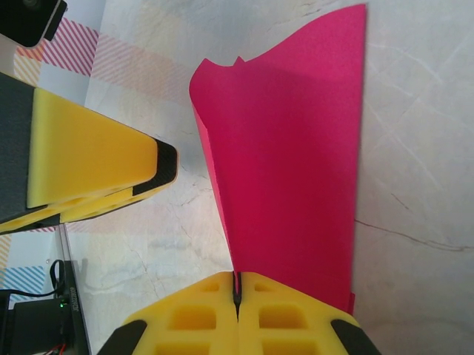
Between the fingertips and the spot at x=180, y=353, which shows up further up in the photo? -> the fingertips
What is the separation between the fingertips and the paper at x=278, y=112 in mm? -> around 74mm
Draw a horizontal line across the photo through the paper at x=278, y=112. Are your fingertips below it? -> yes
